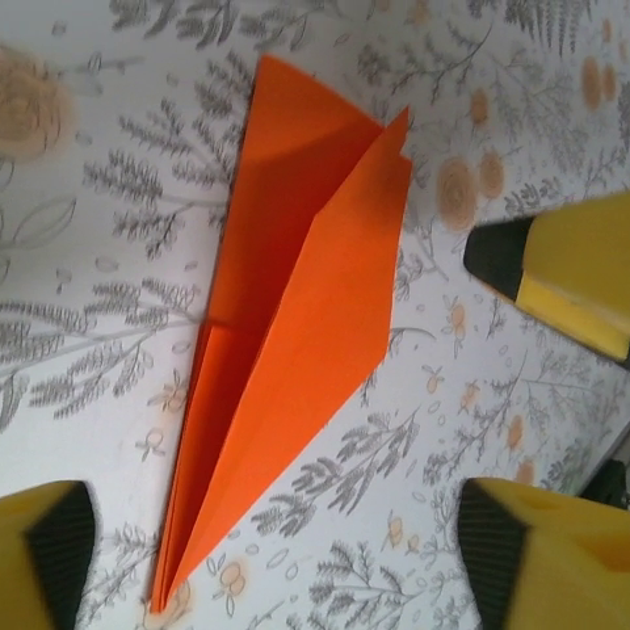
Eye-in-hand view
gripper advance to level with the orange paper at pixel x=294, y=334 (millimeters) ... 104
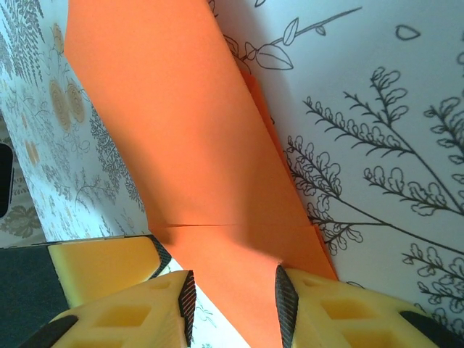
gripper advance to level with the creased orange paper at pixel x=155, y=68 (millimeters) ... 43
